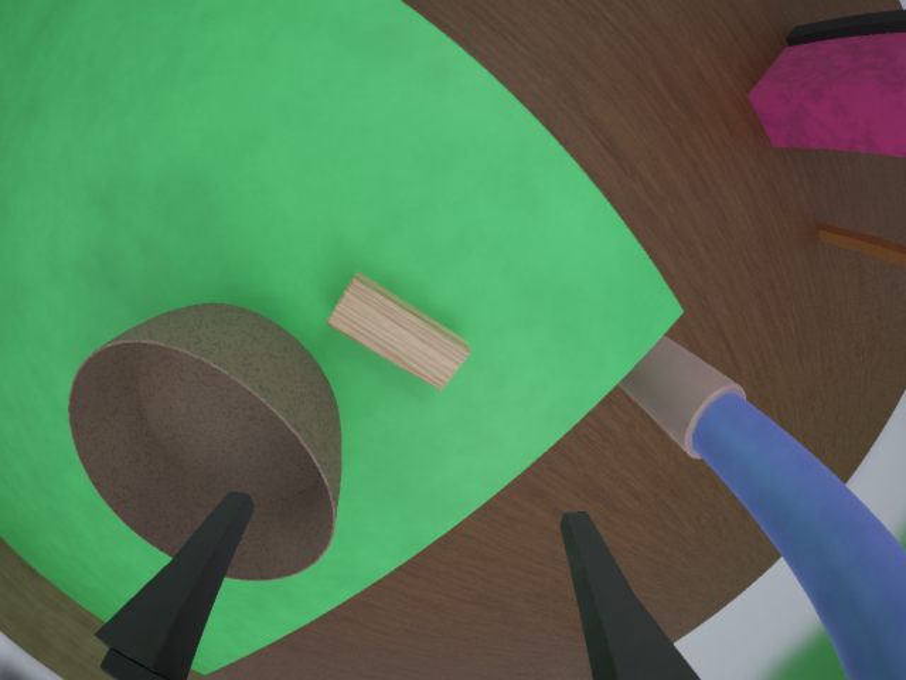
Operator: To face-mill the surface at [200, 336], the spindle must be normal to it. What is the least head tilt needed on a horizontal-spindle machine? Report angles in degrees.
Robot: 1
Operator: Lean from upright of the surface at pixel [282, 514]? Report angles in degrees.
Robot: 8
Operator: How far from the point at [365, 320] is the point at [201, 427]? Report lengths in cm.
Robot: 17.8
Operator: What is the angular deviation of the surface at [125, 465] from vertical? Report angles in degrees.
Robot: 3
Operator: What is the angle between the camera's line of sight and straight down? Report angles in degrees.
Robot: 23
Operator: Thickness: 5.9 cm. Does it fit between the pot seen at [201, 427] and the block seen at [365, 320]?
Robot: no
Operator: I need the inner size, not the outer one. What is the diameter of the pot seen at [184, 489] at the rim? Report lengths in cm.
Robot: 19.4
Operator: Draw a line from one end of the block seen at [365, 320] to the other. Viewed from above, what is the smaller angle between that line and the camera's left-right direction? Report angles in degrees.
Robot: 36
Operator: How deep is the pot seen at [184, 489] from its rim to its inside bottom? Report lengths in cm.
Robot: 8.6
